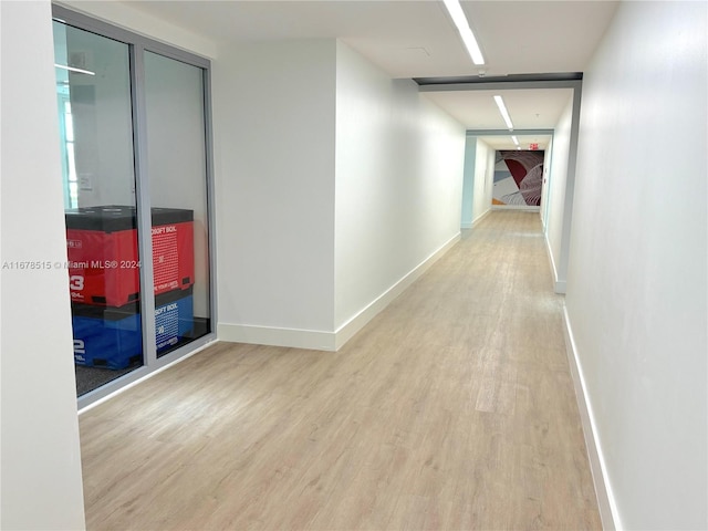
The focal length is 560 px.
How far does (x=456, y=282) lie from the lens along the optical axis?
324 inches

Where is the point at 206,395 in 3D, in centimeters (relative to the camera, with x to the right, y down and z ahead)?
(-106, 93, 400)

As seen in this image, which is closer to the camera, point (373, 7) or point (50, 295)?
point (50, 295)

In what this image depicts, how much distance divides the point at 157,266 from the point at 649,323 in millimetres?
3641

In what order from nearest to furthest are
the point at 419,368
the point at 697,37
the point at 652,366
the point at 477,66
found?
1. the point at 697,37
2. the point at 652,366
3. the point at 419,368
4. the point at 477,66

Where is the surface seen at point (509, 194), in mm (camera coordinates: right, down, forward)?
(7080, -3250, 25438)

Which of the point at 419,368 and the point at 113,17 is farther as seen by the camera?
the point at 419,368

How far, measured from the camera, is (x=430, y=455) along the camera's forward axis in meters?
3.19

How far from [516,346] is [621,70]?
9.02ft

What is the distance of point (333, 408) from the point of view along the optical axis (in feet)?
12.5

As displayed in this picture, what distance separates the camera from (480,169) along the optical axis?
59.5 feet

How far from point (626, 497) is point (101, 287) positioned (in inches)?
137

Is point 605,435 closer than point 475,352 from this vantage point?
Yes

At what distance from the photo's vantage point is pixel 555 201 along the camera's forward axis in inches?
405

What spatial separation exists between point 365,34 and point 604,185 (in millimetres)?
2173

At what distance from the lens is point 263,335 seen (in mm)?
5172

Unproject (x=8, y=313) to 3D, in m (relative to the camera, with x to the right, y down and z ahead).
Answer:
(-1.10, 0.15, 1.77)

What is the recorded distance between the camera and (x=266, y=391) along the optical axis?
4.10 meters

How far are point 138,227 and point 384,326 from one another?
2713mm

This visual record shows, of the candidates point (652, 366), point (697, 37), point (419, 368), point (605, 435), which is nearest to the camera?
point (697, 37)

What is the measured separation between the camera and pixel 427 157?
863 cm

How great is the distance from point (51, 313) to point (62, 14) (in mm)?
2271

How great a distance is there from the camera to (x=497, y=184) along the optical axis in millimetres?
25500
